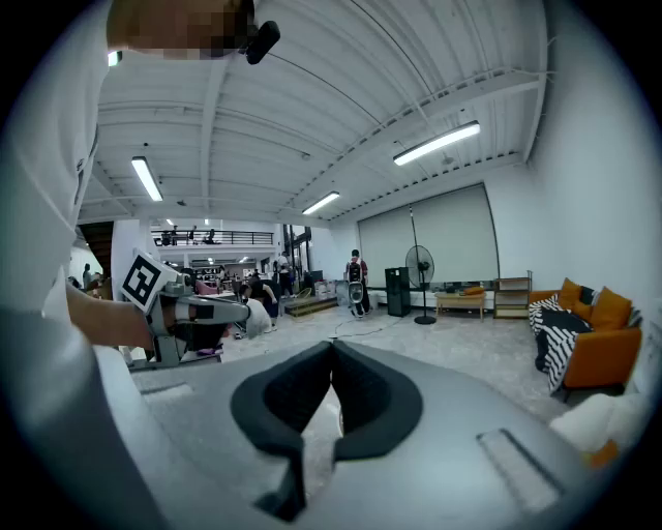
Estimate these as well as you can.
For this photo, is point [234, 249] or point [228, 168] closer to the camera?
I'd say point [228, 168].
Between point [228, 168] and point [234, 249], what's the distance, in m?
6.98 metres or so.
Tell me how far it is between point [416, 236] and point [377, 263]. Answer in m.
~1.39 metres
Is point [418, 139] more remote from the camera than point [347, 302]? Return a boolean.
False
